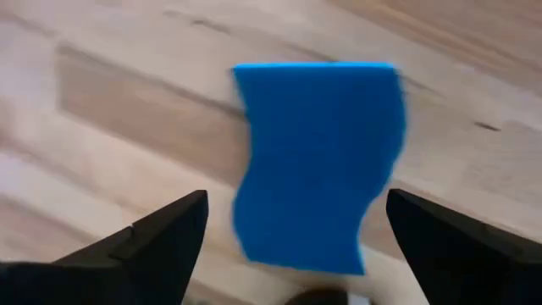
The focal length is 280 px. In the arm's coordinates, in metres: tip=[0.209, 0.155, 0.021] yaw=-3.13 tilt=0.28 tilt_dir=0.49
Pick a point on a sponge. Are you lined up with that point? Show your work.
Sponge: pixel (318, 161)
Going straight down, the gripper lands at: (313, 164)
Error right in the image ≈ 0.002 m
Error up in the image ≈ 0.002 m
Image right, in the arm's axes = (cos(yaw), sin(yaw)) = (cos(-3.13), sin(-3.13)) = (-1.000, -0.012)
Image up, in the arm's axes = (-sin(yaw), cos(yaw)) = (0.012, -1.000)
Move = error right × image right + error up × image up = 0.002 × (-1.000, -0.012) + 0.002 × (0.012, -1.000) = (-0.002, -0.002) m
Target = tip + move = (0.209, 0.155) + (-0.002, -0.002) = (0.207, 0.153) m
Length of the move = √((-0.002)² + (-0.002)²) = 0.003 m
Lined up (within 0.02 m)? 0.003 < 0.02, so yes
